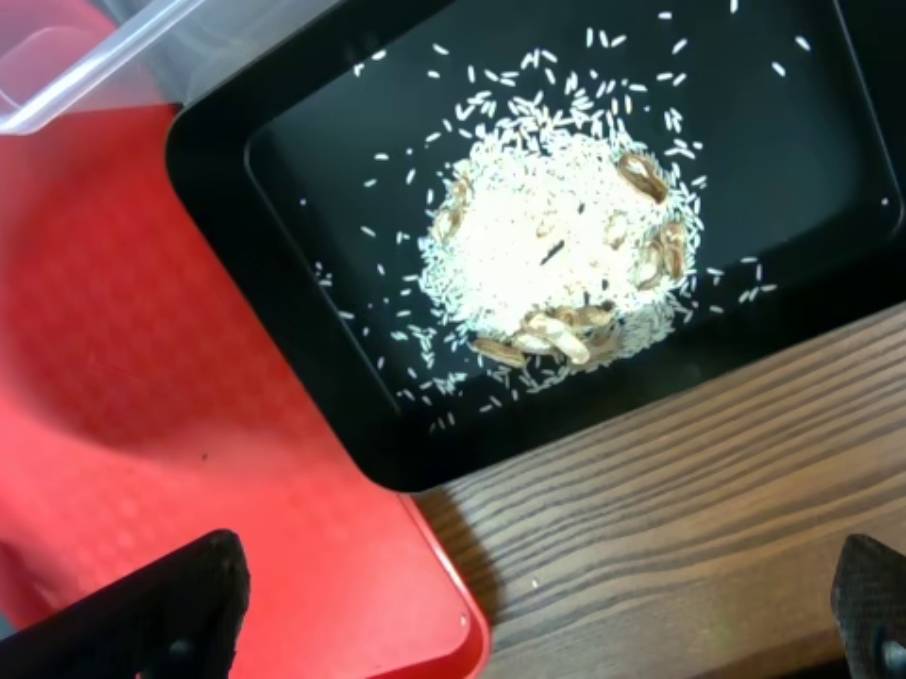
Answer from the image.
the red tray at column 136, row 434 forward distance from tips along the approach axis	8 inches
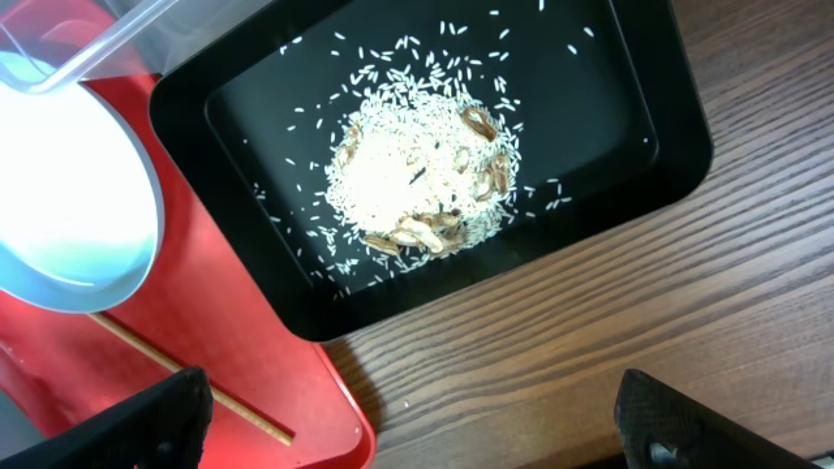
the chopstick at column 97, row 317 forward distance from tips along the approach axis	8 inches
